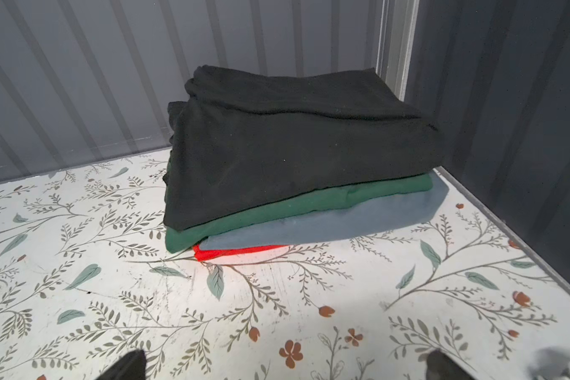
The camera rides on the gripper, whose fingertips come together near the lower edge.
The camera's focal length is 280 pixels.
Quick one: fingertip distance to the fabric seen at [332, 198]? A rough figure will do. Answer: Straight-line range from the fingertips to the fabric seen at [332, 198]: 15 cm.
Quick one: fingertip distance to the cloth seen at [274, 139]? A rough figure will do. Answer: Straight-line range from the fingertips to the cloth seen at [274, 139]: 18 cm.
